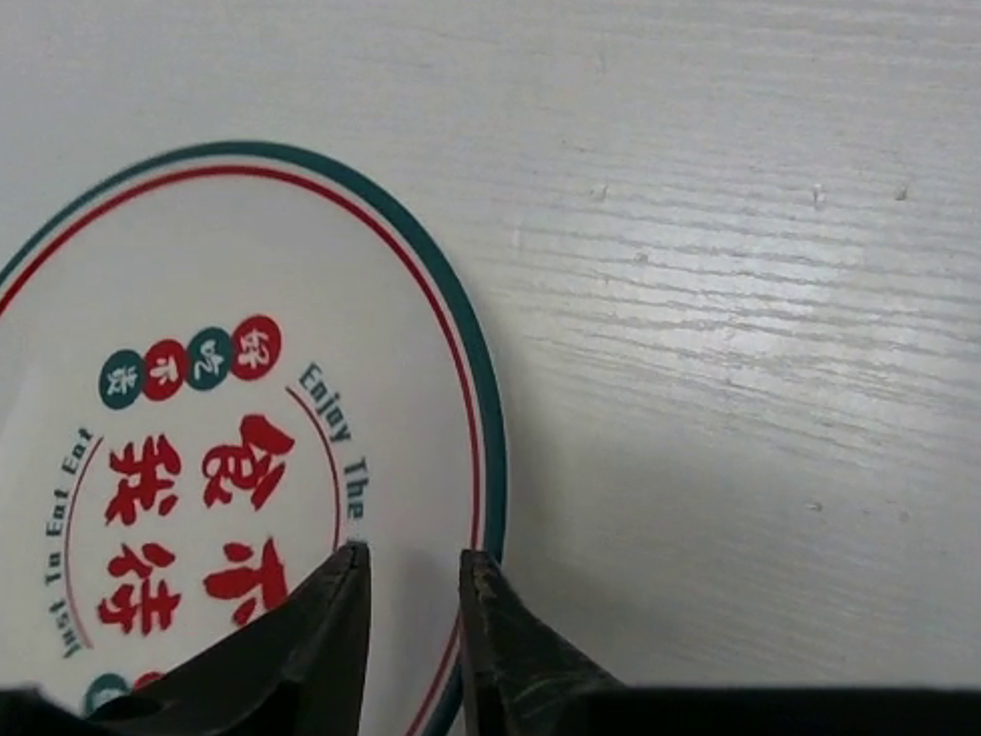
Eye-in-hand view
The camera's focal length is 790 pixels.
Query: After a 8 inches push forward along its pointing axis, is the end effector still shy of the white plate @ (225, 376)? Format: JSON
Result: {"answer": false}
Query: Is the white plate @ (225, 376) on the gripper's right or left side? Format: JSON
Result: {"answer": "left"}
